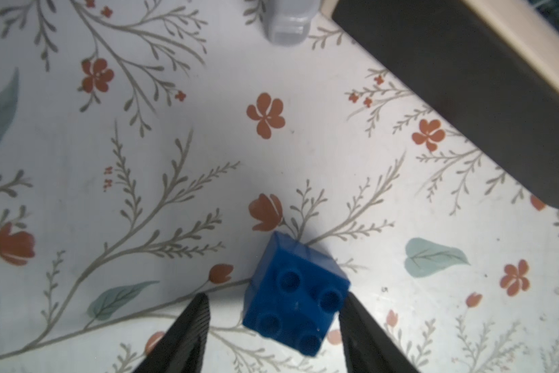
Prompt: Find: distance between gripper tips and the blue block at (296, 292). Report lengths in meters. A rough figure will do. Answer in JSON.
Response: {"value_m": 0.02}

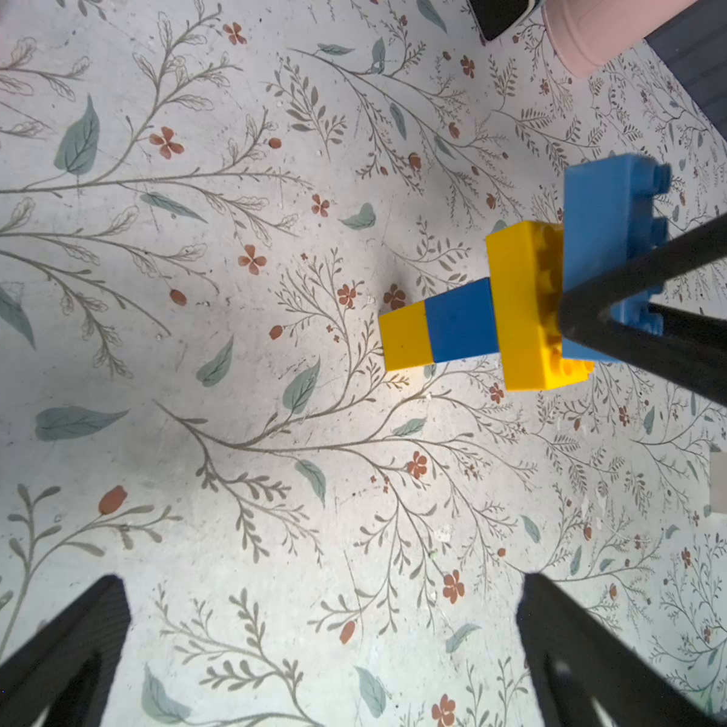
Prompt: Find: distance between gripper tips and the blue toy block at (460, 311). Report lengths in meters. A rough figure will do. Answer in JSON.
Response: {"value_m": 0.13}

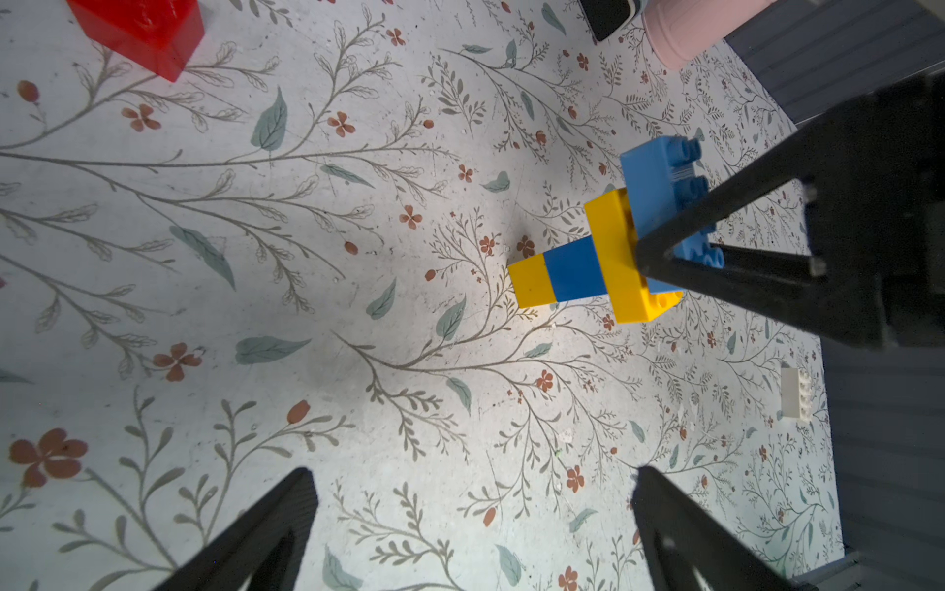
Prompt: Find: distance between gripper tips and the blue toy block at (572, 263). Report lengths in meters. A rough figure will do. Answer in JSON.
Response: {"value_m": 0.13}

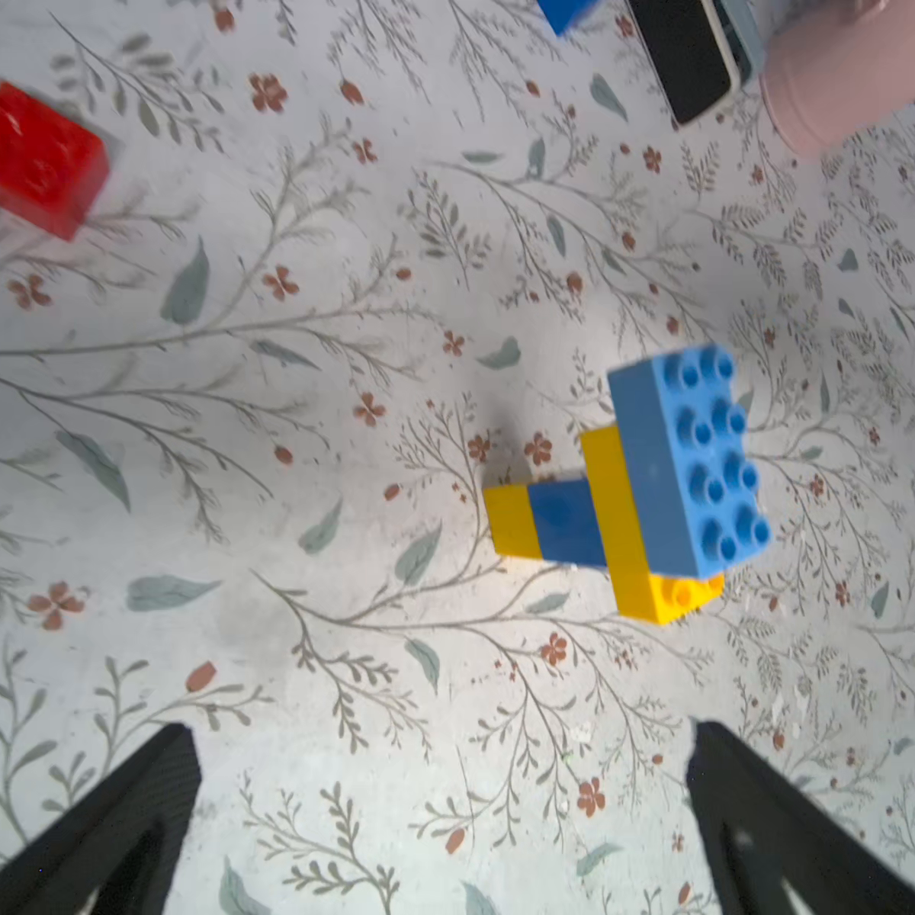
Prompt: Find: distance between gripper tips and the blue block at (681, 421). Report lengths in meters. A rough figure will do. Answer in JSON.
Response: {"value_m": 0.11}

